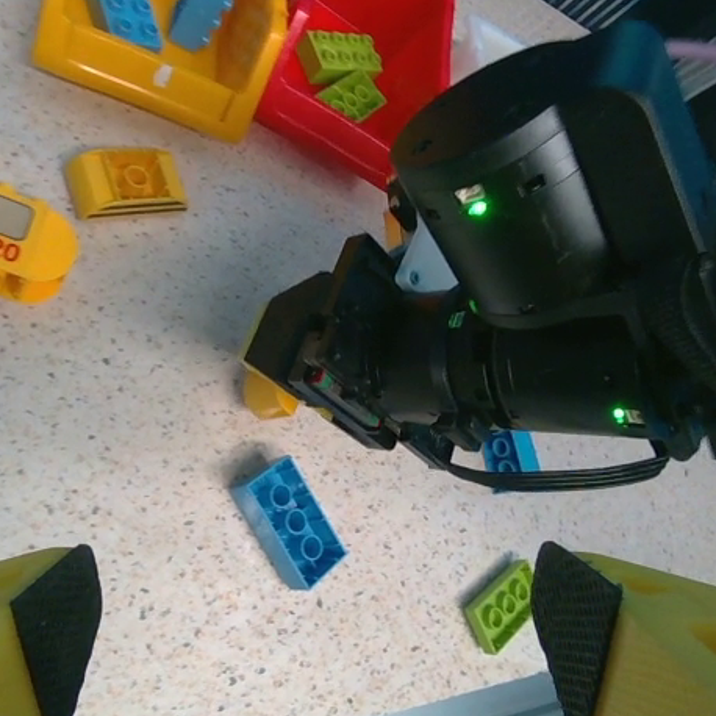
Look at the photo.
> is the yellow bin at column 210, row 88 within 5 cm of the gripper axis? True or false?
false
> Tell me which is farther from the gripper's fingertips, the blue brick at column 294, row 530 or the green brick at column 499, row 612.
green brick
